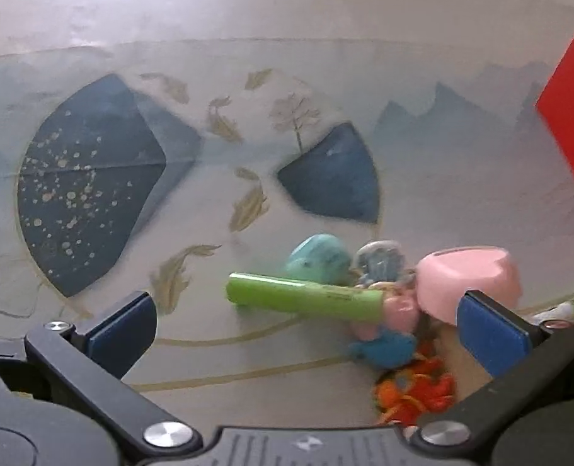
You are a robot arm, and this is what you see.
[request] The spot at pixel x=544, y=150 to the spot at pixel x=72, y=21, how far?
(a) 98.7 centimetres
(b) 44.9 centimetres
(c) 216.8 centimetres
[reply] b
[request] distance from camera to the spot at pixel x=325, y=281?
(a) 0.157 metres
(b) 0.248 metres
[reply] b
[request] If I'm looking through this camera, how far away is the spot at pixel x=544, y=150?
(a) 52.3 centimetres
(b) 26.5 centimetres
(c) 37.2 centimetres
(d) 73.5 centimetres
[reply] c
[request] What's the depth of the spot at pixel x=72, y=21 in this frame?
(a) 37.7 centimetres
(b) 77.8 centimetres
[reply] a
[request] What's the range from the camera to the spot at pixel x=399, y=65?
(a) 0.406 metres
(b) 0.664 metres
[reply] a
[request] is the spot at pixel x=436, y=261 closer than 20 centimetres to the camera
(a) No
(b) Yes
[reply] a
